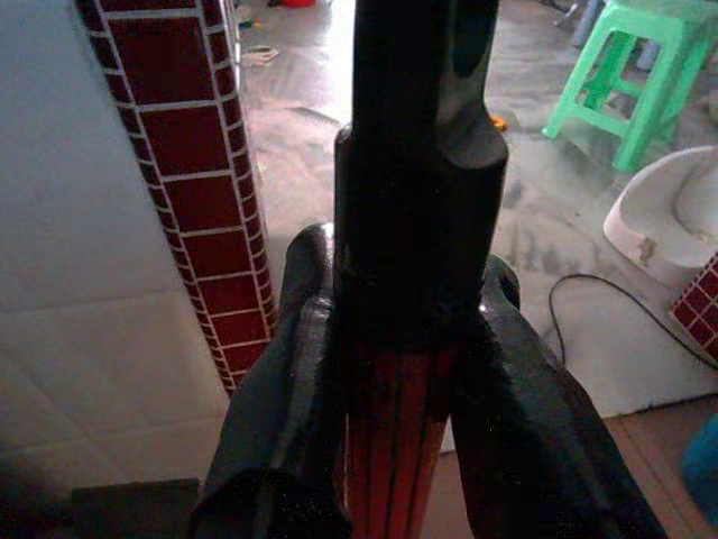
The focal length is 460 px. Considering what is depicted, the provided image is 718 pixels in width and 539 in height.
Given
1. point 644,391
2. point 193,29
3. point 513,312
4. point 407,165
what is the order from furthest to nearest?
1. point 644,391
2. point 193,29
3. point 513,312
4. point 407,165

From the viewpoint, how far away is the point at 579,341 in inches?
38.57

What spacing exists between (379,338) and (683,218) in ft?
4.627

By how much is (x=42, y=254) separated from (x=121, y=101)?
0.150 metres

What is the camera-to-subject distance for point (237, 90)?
0.292 m

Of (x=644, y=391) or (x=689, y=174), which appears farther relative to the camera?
(x=689, y=174)

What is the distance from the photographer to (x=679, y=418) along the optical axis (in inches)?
34.51

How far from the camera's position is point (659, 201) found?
1181 millimetres

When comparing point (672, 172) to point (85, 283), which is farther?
point (672, 172)

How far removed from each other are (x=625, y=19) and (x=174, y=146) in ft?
4.693

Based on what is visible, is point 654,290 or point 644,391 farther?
point 654,290

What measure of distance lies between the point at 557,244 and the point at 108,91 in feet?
3.709

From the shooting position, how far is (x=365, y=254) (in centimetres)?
6.5

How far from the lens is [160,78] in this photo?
0.260 metres

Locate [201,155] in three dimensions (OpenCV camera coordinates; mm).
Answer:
(-104, -74, 300)

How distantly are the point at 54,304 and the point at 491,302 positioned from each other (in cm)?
40.9

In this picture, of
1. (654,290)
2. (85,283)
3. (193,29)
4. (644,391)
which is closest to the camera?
(193,29)

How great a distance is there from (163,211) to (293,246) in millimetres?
261

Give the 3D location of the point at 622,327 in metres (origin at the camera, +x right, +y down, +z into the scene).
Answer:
(0.576, 0.130, 1.007)

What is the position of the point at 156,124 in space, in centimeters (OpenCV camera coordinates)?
(-12.5, -8.8, 28.0)

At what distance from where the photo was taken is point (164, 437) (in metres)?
0.576

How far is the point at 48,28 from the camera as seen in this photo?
0.235m

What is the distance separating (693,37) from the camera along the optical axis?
121.7cm
